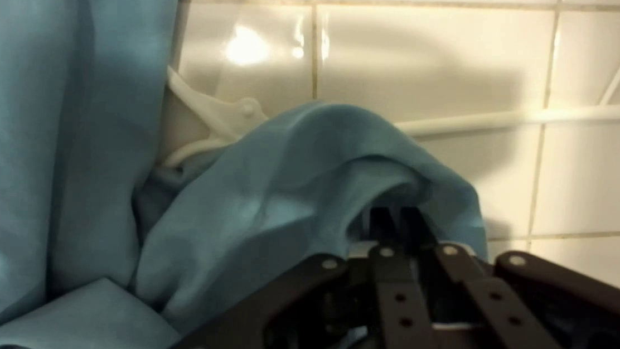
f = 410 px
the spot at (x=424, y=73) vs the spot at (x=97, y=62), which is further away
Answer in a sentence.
For the spot at (x=424, y=73) versus the spot at (x=97, y=62), the deeper object is the spot at (x=424, y=73).
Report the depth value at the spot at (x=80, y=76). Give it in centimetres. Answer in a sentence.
Looking through the camera, the spot at (x=80, y=76) is about 14.0 cm away.
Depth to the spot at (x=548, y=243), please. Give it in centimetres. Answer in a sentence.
The spot at (x=548, y=243) lies at roughly 21.5 cm from the camera.
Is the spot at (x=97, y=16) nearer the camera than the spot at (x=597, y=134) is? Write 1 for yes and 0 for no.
1
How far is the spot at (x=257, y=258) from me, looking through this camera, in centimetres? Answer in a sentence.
In camera coordinates, the spot at (x=257, y=258) has a depth of 17.2 cm.
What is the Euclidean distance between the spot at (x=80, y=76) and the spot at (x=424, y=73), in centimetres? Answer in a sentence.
The segment joining the spot at (x=80, y=76) and the spot at (x=424, y=73) has a length of 13.8 cm.
